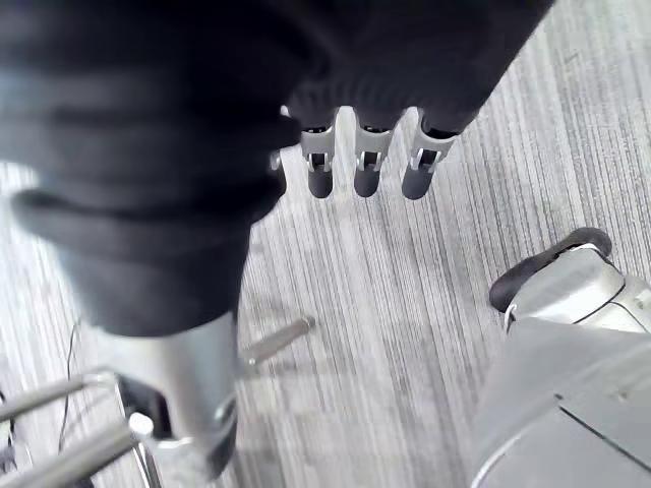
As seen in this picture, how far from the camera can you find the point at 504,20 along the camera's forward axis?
0.06m

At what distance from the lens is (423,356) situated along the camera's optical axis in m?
0.59

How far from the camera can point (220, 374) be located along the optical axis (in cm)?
8.8

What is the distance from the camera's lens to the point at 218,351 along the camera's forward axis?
0.08 m

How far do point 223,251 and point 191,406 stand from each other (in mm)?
53

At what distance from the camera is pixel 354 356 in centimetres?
64.2

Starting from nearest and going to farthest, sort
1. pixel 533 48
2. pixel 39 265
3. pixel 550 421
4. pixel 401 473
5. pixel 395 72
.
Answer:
1. pixel 395 72
2. pixel 550 421
3. pixel 533 48
4. pixel 401 473
5. pixel 39 265

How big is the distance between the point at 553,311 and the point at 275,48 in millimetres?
273

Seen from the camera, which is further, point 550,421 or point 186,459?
point 550,421

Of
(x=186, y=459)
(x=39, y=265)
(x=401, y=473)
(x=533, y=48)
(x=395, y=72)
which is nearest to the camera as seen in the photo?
(x=395, y=72)

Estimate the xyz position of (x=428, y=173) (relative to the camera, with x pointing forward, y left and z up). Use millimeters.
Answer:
(155, -56, 42)

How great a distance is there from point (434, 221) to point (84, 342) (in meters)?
1.05

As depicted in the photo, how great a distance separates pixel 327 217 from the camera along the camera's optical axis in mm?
633

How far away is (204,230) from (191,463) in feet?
0.28

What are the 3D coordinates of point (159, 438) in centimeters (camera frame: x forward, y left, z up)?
(9.5, 4.9, -5.6)

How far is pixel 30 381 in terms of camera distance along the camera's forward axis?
1.06m

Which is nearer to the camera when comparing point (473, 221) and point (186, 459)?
point (186, 459)

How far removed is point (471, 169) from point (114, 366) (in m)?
0.57

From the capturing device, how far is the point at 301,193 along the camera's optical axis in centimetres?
64.8

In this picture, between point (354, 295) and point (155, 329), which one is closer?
point (155, 329)

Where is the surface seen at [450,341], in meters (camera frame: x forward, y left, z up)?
(0.573, -0.247, -0.158)

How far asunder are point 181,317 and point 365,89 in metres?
0.07

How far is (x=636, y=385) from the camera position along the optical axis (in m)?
0.12
